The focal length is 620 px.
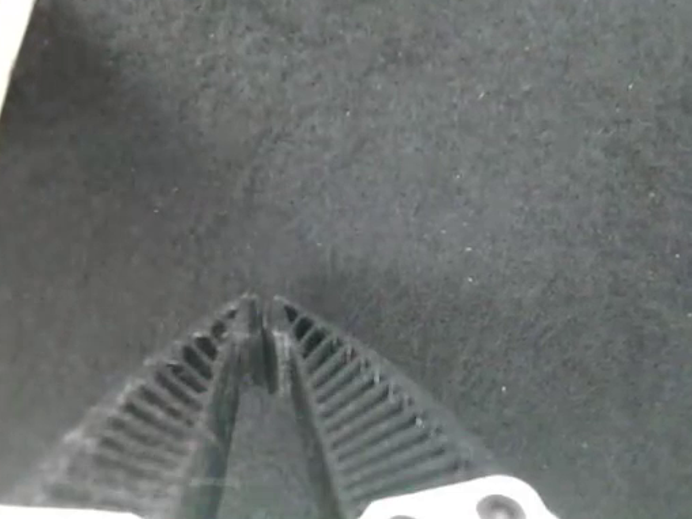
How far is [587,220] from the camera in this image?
0.502 feet

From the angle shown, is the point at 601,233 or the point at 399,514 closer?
the point at 399,514

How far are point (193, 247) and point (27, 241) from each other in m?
0.039

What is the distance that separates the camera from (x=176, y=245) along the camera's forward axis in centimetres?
14.4

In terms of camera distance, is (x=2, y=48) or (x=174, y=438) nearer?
(x=174, y=438)

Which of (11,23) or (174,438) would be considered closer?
(174,438)

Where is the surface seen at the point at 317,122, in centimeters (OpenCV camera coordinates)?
(-0.7, -3.3, 14.8)

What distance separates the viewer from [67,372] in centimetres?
14.0

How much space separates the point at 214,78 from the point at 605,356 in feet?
0.377

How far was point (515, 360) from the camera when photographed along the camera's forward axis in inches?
5.90

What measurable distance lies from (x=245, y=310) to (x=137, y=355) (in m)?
0.037

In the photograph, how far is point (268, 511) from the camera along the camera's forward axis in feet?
0.470

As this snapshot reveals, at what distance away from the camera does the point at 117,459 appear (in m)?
0.085

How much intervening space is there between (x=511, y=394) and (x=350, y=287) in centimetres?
4.5

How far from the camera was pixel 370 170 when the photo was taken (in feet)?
0.489

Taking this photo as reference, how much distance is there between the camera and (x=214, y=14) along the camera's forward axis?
0.148 meters

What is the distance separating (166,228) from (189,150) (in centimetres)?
2.0

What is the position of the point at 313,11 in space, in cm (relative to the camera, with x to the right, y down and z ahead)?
(-0.8, -6.1, 15.0)

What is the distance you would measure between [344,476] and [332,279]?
6.4 centimetres

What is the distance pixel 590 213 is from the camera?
153 mm

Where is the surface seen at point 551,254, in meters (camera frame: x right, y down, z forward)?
(0.049, -0.001, 0.152)
